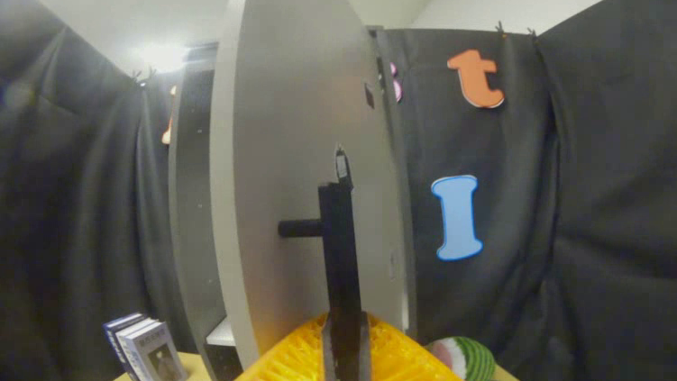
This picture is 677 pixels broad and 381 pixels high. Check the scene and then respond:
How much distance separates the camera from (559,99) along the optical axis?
79.1cm

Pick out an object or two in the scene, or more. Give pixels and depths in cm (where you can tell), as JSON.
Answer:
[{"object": "pale shelf", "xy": [223, 331], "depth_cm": 45.8}, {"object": "shoe cabinet door", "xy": [288, 158]}]

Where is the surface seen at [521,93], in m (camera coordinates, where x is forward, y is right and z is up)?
(0.848, 0.640, 0.402)

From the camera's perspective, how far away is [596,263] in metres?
0.630

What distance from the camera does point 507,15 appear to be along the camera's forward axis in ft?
3.239

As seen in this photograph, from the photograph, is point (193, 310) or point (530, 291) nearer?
point (193, 310)

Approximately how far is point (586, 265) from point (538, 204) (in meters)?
0.296

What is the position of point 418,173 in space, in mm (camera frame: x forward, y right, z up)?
(910, 253, 63)

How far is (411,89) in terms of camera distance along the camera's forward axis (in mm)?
934

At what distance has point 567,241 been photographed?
0.754 meters

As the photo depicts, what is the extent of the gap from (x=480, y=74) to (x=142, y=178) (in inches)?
51.93

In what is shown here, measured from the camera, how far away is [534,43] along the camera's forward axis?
2.775ft

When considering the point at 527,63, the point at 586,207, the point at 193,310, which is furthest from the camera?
the point at 527,63

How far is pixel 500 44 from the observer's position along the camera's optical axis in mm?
882

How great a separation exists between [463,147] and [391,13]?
5.783 feet

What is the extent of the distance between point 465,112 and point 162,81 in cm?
125.1

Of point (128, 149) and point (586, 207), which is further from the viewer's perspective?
point (128, 149)

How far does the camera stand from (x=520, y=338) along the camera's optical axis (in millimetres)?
824
